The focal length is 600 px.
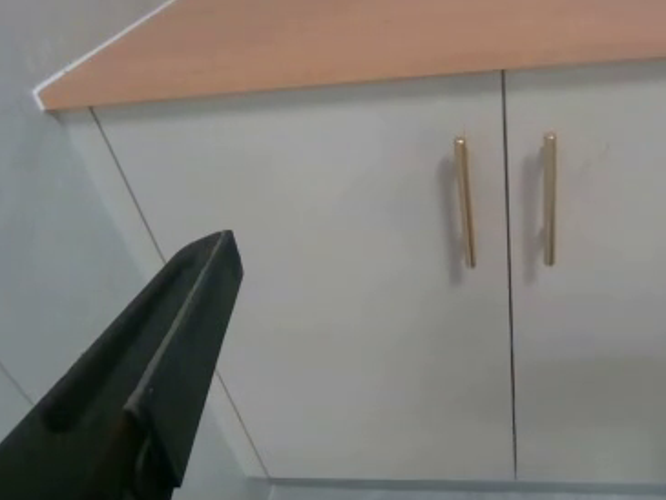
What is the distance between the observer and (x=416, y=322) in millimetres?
719

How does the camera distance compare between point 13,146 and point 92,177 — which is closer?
point 13,146

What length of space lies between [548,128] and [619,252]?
0.172 metres

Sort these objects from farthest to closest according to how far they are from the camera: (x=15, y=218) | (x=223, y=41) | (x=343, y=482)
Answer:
(x=343, y=482), (x=223, y=41), (x=15, y=218)

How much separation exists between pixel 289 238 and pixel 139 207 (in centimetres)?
16.7

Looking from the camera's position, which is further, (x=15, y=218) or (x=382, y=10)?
(x=382, y=10)

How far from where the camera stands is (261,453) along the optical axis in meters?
0.952

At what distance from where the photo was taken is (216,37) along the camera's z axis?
0.680 meters

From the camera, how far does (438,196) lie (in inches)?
23.79

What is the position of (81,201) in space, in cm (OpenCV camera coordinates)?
(-26.2, -5.0, 66.3)

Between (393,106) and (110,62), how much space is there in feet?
1.016

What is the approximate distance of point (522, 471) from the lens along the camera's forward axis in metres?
0.881

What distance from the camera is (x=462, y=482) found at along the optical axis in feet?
3.288

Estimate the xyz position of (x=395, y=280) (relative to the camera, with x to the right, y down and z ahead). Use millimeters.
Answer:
(73, 35, 684)

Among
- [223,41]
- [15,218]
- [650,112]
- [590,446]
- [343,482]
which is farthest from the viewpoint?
[343,482]

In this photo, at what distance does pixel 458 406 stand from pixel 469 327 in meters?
0.157

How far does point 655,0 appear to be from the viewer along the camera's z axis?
0.576 m

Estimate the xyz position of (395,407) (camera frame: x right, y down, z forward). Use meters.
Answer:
(0.089, 0.225, 0.828)

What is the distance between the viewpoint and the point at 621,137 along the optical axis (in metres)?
0.525

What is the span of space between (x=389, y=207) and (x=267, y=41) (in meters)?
0.215

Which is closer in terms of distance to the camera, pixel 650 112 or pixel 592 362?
pixel 650 112

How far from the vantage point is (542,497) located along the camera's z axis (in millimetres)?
959

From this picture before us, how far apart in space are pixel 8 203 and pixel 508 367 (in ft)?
1.897
